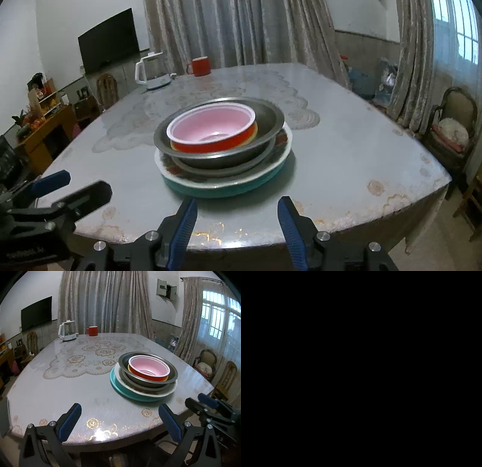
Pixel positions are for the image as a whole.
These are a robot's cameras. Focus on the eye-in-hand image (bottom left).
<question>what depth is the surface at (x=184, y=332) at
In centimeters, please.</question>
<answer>approximately 181.1 centimeters</answer>
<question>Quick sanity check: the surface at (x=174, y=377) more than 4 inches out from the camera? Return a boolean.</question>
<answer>true</answer>
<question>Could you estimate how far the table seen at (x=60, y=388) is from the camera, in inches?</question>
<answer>approximately 9.4 inches</answer>
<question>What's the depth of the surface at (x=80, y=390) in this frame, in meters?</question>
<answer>approximately 0.244 meters</answer>
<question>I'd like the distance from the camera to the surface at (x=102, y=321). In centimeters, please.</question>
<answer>approximately 170.7 centimeters</answer>
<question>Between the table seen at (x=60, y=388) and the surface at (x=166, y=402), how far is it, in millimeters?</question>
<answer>approximately 315 millimeters</answer>
